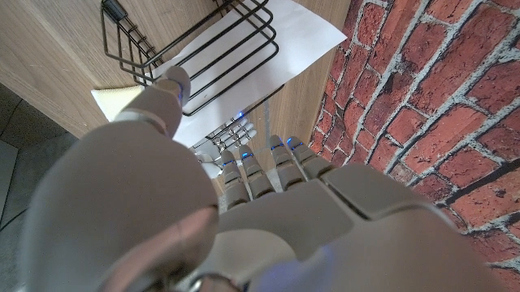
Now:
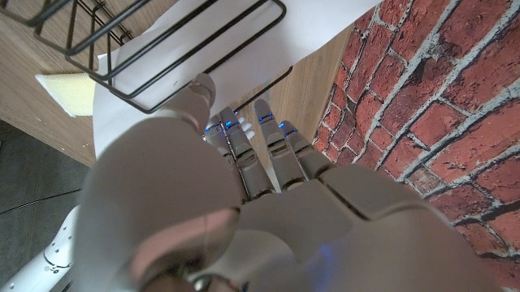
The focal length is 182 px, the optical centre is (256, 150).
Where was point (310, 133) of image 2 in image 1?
[306, 138]
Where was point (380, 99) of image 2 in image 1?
[362, 105]
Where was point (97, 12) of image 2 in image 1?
[140, 44]
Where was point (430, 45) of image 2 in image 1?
[395, 62]
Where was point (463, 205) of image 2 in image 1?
[432, 193]
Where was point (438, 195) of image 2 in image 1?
[413, 186]
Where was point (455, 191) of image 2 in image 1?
[424, 181]
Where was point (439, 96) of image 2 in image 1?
[406, 103]
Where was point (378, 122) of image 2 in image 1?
[362, 126]
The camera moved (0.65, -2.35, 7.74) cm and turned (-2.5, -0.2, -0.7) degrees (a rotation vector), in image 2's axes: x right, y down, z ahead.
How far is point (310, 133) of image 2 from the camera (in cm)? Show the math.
Match in image 1: (306, 138)
Lens distortion: small
Without the rotation = (306, 138) rotated by (2.5, 0.2, 0.7) degrees = (307, 131)
Shift in x = 307 - 310 = -3 px, too small to triangulate
Estimated depth ≈ 81.4 cm
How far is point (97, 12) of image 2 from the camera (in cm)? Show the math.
Match in image 1: (140, 44)
Lens distortion: small, but non-square pixels can throw off triangulation
Estimated depth ≈ 24.5 cm
